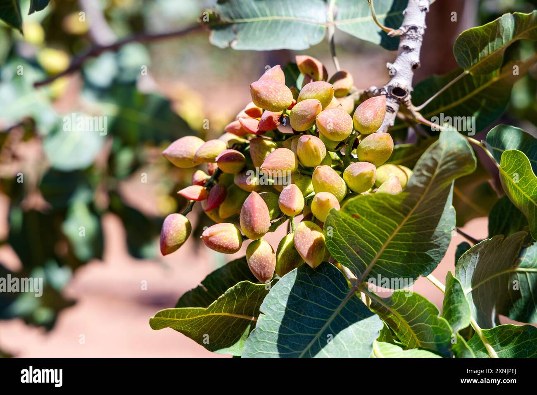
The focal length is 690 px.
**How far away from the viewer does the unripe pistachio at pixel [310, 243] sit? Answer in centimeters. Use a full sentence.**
Relative to the camera, the unripe pistachio at pixel [310, 243] sits at a depth of 29.9 centimeters.

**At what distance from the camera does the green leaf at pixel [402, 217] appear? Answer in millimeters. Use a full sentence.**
In this image, the depth of the green leaf at pixel [402, 217] is roughly 290 millimeters.

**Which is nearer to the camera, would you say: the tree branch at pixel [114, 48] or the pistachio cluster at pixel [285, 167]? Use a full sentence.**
Between the tree branch at pixel [114, 48] and the pistachio cluster at pixel [285, 167], the one more in the foreground is the pistachio cluster.

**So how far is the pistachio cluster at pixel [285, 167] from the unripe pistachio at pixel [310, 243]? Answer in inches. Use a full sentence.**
Taking depth into account, the pistachio cluster at pixel [285, 167] and the unripe pistachio at pixel [310, 243] are 1.4 inches apart.

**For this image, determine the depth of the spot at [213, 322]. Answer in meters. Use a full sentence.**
The range from the camera to the spot at [213, 322] is 0.325 meters.

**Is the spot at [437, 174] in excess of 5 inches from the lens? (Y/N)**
Y.

